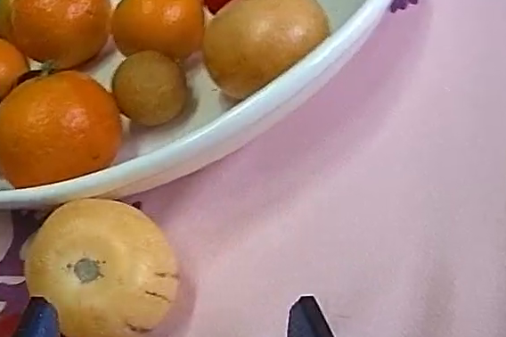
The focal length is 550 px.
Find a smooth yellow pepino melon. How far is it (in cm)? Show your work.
Location: (102, 271)
Edge pixels: (53, 213), (152, 330)
Apparent size = √((152 - 53)² + (330 - 213)²) = 153 px
Actual size ≈ 4.2 cm
Depth = focal length × actual size / apparent size = 550 × 4.2 / 153 = 15.1 cm
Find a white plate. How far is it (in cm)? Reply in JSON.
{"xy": [350, 49], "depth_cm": 15.3}
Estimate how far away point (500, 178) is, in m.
0.137
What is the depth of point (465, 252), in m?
0.130
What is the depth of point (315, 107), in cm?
18.4
